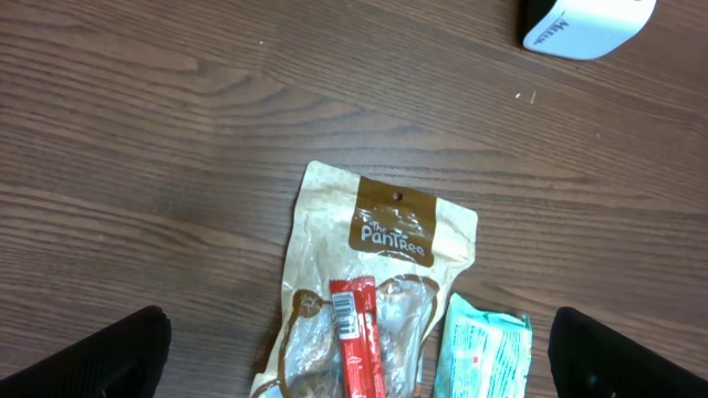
Q: What lateral offset separates the scanner near (585, 22) from the gripper's fingertips (centimetres)?
A: right: 19
Q: How much higher or lower than the tool line is the scanner near (585, 22), as seen by the wrist camera (centimetres)?
A: up: 7
Q: From this vantage point, how far off is the scanner near (585, 22) (centimetres)?
A: 29
